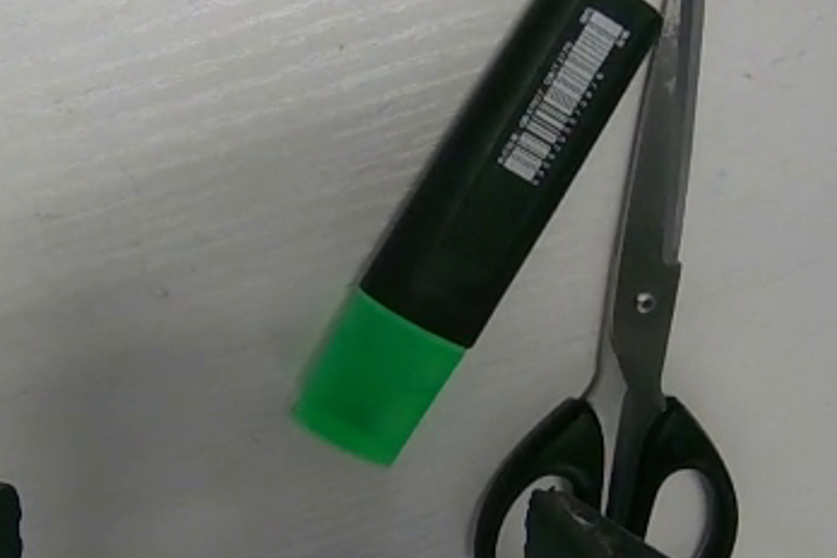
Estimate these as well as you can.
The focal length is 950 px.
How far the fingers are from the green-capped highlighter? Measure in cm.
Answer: Approx. 8 centimetres
